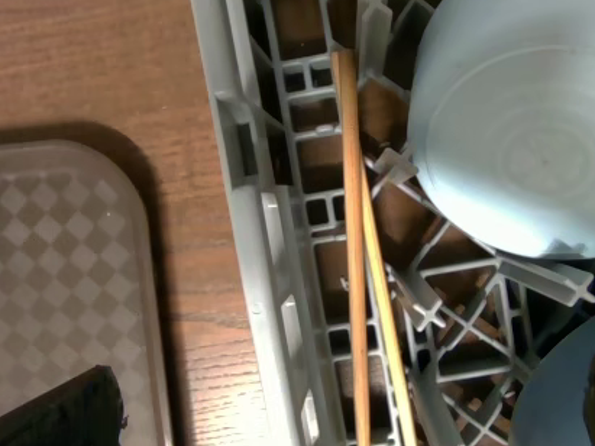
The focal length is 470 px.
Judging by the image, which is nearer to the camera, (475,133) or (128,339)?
(475,133)

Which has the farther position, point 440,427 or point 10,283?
point 10,283

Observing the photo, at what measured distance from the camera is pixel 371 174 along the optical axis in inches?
9.35

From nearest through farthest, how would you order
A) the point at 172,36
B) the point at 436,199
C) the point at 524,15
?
the point at 524,15 < the point at 436,199 < the point at 172,36

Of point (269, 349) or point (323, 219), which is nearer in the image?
point (269, 349)

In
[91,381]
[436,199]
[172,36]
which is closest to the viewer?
[91,381]

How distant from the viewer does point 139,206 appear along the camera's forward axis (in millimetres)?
260

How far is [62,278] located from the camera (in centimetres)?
26.9

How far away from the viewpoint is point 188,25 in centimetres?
25.8

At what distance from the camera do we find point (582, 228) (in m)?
0.154

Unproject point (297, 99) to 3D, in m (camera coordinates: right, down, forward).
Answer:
(0.001, -0.061, 0.235)

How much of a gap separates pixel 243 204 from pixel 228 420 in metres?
0.159

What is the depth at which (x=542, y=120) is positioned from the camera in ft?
0.463

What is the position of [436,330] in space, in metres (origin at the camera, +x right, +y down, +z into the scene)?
(0.071, 0.055, 0.233)

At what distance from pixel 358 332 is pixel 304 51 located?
147 mm

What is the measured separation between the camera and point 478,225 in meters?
0.173

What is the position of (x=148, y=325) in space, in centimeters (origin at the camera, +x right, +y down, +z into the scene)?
(-8.0, 5.6, 26.2)

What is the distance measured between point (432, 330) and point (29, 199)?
8.91 inches

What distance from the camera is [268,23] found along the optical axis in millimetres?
239

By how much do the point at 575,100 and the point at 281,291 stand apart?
0.376ft

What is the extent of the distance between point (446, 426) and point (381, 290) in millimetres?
67

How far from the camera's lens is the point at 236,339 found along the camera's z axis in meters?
0.261

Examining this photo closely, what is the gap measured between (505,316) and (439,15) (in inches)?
5.71
